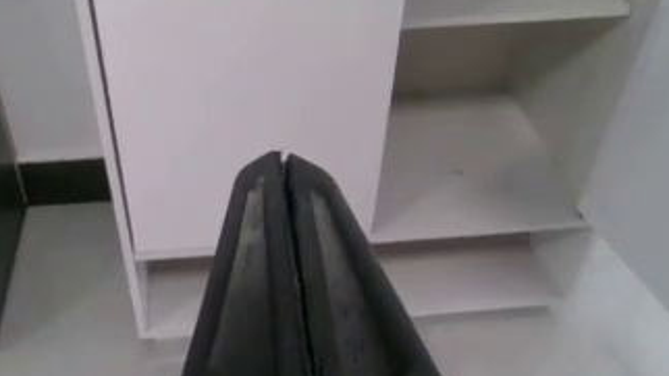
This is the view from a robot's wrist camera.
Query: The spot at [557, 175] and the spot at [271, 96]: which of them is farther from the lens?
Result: spot at [557, 175]
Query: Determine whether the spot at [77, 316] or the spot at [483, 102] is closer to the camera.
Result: spot at [77, 316]
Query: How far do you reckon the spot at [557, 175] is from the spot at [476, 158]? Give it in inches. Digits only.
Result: 3.1
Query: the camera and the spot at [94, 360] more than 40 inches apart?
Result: No.
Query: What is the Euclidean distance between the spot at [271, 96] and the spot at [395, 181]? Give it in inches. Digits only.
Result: 8.7
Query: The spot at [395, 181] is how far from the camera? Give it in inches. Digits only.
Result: 27.6
